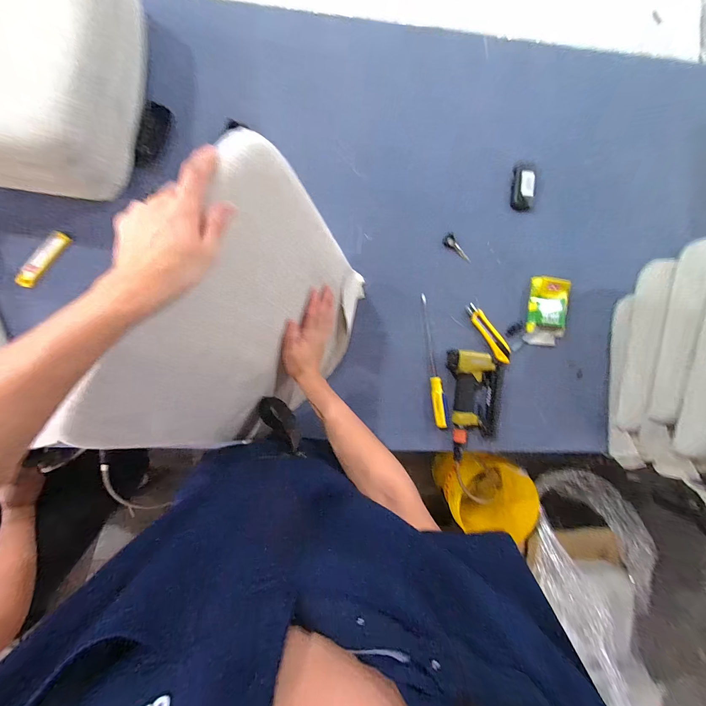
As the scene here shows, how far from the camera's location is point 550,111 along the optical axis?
30.04 inches

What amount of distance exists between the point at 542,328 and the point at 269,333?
0.634 m

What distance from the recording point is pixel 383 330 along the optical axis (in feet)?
2.394

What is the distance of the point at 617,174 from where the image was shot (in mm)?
743

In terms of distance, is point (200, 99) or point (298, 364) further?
point (200, 99)

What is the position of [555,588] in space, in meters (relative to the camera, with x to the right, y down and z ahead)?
(0.873, 1.015, 1.332)

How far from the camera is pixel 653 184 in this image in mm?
751

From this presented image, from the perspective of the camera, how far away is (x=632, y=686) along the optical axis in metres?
1.224

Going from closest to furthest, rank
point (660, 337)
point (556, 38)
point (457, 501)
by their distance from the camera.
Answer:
point (660, 337) → point (556, 38) → point (457, 501)

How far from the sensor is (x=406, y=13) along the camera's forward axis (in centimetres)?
88.9

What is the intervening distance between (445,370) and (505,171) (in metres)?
0.506

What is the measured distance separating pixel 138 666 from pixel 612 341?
3.165ft

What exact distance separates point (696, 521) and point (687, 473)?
4.870ft

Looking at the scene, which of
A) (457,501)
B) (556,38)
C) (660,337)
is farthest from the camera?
(457,501)

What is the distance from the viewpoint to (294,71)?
0.731 meters

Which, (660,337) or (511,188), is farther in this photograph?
(511,188)

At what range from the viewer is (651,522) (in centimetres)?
197.6

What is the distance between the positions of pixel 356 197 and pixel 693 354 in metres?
0.739

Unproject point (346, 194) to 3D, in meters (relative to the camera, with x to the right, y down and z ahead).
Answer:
(-0.014, -0.361, 0.703)

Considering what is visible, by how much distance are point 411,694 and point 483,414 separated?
64.7cm

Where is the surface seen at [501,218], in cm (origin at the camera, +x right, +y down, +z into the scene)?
(35.3, -31.9, 73.4)

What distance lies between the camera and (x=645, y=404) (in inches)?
25.85

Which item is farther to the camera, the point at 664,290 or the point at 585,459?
the point at 585,459
